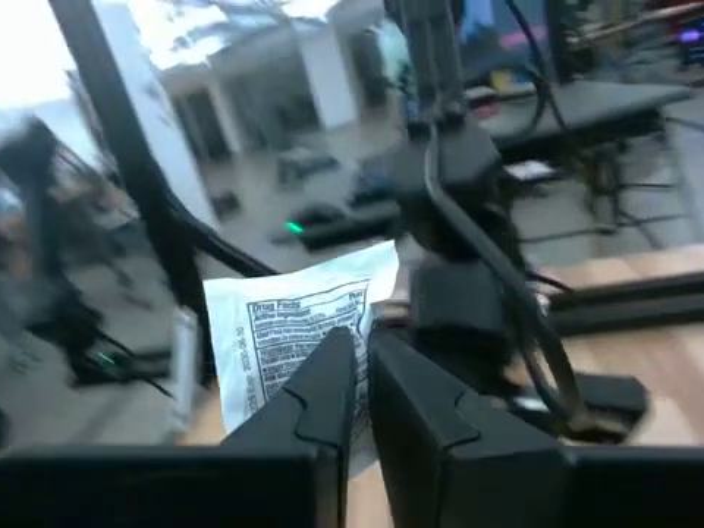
Operator: Is the distance from the camera to the spot at pixel (43, 269) greater than the distance to the spot at pixel (628, 475)?
Options: No | Yes
Robot: Yes
Operator: Give me the range from the camera to the spot at pixel (185, 113).
Options: 7.44 meters | 1.89 meters | 3.75 meters
Robot: 3.75 meters
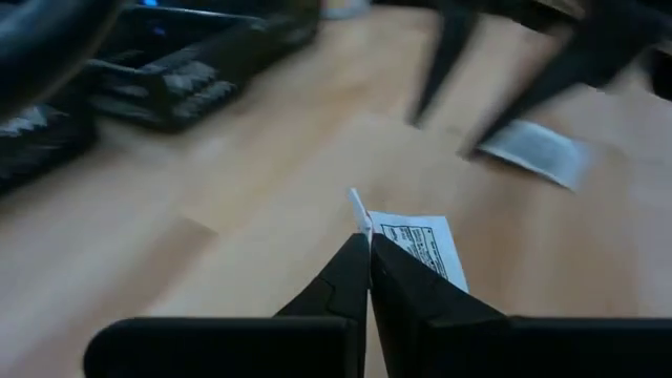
Operator: Is the distance from the camera to the spot at pixel (513, 53) greater than the distance to the spot at pixel (81, 86)?
Options: Yes | No
Robot: Yes
Operator: Give me the range from the camera to the spot at pixel (119, 275).
Options: 0.28 meters | 0.09 meters | 0.16 meters | 0.05 meters
Robot: 0.16 meters
